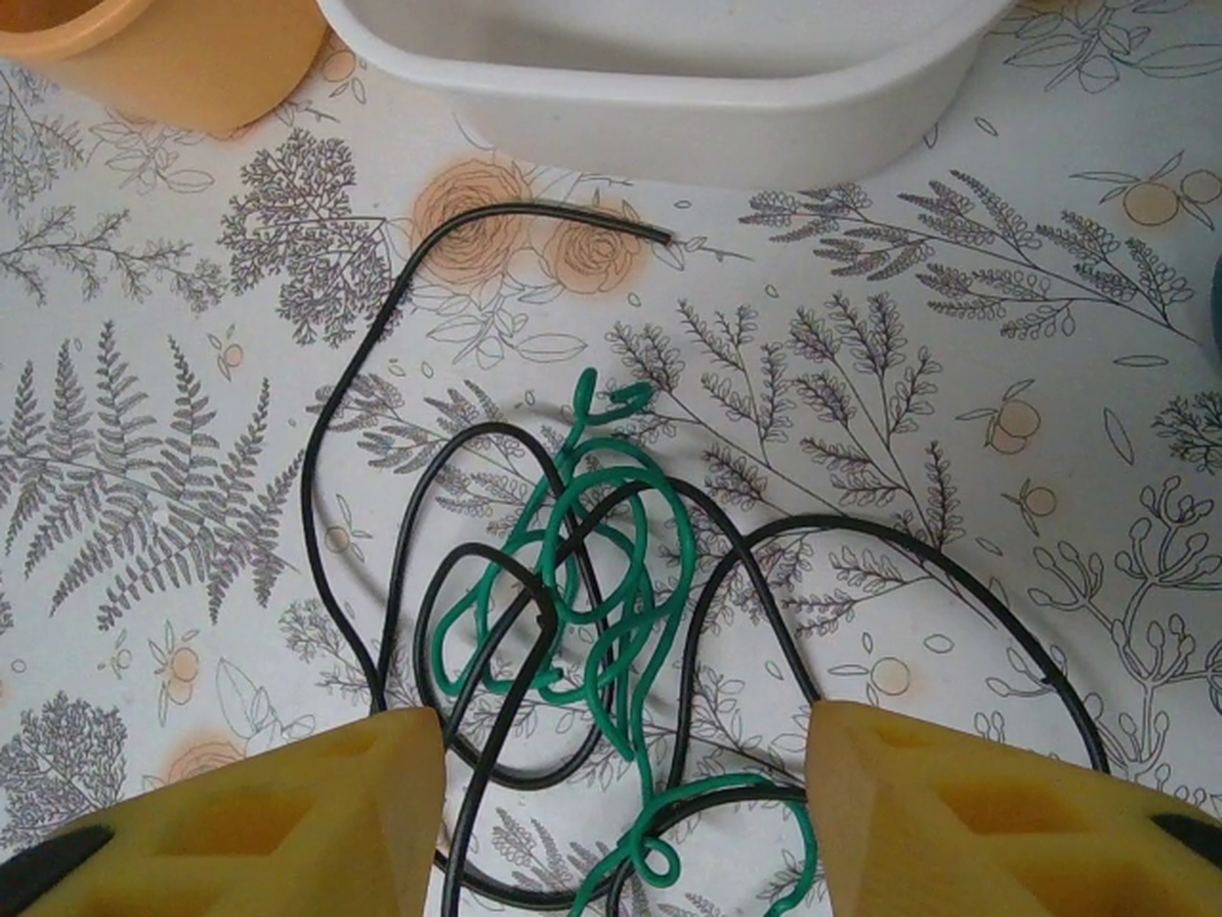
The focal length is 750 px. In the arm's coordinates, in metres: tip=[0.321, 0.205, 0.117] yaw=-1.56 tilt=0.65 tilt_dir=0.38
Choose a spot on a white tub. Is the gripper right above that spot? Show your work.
White tub: pixel (669, 115)
Spot straight below the gripper: (726, 659)
Gap right in the picture ≈ 0.001 m
Gap up in the picture ≈ 0.112 m
Picture right, in the arm's axes = (cos(yaw), sin(yaw)) = (cos(-1.56), sin(-1.56)) = (0.011, -1.000)
Picture up, in the arm's axes = (-sin(yaw), cos(yaw)) = (1.000, 0.011)
Move = gap right × picture right + gap up × picture up = 0.001 × (0.011, -1.000) + 0.112 × (1.000, 0.011) = (0.112, 0.000) m
Goal = tip + move = (0.321, 0.205) + (0.112, 0.000) = (0.433, 0.205) m
Length of the move = √(0.112² + 0.000²) = 0.112 m
Lined up (within 0.02 m)? 0.112 ≥ 0.02, so no
